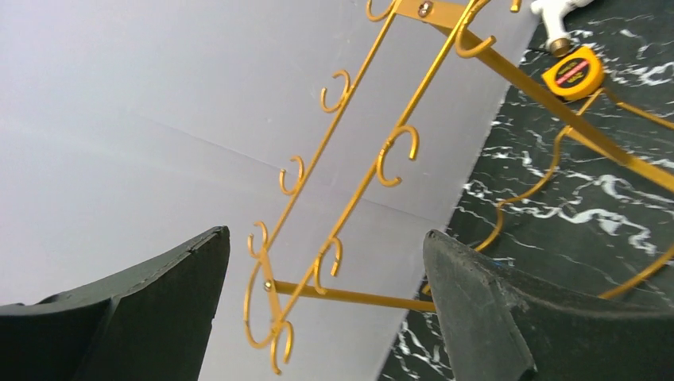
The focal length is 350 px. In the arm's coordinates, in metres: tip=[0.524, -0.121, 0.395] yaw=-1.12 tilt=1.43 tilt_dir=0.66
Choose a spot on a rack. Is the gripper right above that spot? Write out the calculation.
Rack: pixel (447, 16)
Spot straight below the gripper: (636, 302)
Gap right in the image ≈ 0.053 m, after correcting for the viewing angle (in raw pixels, the point is left of the landing spot)
Gap up in the image ≈ 0.116 m
Image right, in the arm's axes = (cos(yaw), sin(yaw)) = (cos(-1.12), sin(-1.12)) = (0.436, -0.900)
Image up, in the arm's axes = (-sin(yaw), cos(yaw)) = (0.900, 0.436)
Move = gap right * image right + gap up * image up = 0.053 * (0.436, -0.900) + 0.116 * (0.900, 0.436) = (0.128, 0.003) m
Target = tip + move = (0.524, -0.121) + (0.128, 0.003) = (0.652, -0.118) m
Length of the move = sqrt(0.128^2 + 0.003^2) = 0.128 m
Lined up (within 0.02 m)? 0.128 >= 0.02, so no
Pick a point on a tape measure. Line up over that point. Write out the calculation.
Tape measure: pixel (574, 78)
Spot straight below the gripper: (636, 302)
Gap right in the image ≈ 0.027 m, after correcting for the viewing angle (in raw pixels, the point is left of the landing spot)
Gap up in the image ≈ 0.263 m
Image right, in the arm's axes = (cos(yaw), sin(yaw)) = (cos(-1.12), sin(-1.12)) = (0.436, -0.900)
Image up, in the arm's axes = (-sin(yaw), cos(yaw)) = (0.900, 0.436)
Move = gap right * image right + gap up * image up = 0.027 * (0.436, -0.900) + 0.263 * (0.900, 0.436) = (0.248, 0.090) m
Target = tip + move = (0.524, -0.121) + (0.248, 0.090) = (0.772, -0.031) m
Length of the move = sqrt(0.248^2 + 0.090^2) = 0.264 m
Already lined up (within 0.02 m)? 0.264 >= 0.02, so no
